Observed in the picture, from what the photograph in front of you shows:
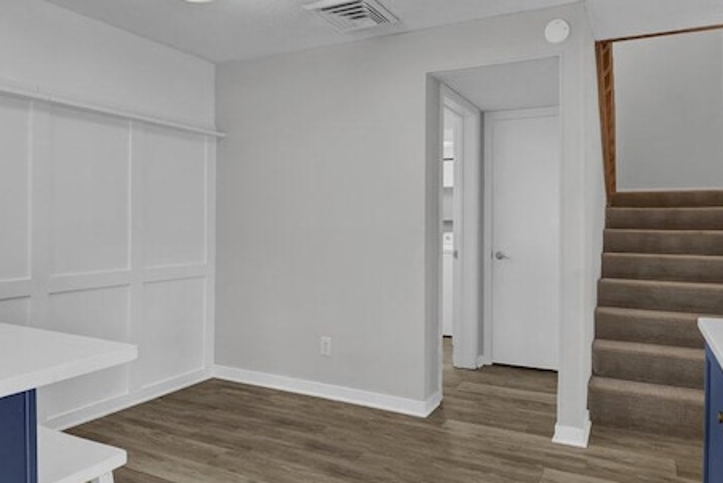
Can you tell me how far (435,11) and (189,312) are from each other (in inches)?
108

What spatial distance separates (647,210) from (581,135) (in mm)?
2045

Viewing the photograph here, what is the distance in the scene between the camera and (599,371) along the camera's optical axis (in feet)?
10.7

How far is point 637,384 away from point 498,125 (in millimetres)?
2267

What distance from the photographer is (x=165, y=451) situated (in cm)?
283

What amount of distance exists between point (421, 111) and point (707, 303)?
7.73 feet

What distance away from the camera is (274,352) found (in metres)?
3.85

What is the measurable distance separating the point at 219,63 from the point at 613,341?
357 cm

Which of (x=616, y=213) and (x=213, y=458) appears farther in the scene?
(x=616, y=213)

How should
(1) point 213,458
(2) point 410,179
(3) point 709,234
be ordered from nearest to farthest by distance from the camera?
(1) point 213,458 < (2) point 410,179 < (3) point 709,234

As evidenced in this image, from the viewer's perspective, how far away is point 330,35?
3.36 m

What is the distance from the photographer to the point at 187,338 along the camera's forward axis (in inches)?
157

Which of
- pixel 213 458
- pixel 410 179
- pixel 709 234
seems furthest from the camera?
pixel 709 234

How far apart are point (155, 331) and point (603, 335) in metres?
3.10

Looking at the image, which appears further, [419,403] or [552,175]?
[552,175]

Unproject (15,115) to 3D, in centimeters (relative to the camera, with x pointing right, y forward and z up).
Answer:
(-186, 292, 69)

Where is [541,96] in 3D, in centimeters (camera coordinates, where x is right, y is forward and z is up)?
(137, 371, 110)

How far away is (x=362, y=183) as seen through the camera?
11.2ft

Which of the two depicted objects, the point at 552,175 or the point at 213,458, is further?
the point at 552,175

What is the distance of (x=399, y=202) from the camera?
3.28m

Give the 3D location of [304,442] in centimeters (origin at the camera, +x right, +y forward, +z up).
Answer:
(-30, 290, -109)

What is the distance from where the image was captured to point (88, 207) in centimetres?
329

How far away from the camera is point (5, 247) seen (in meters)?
2.92
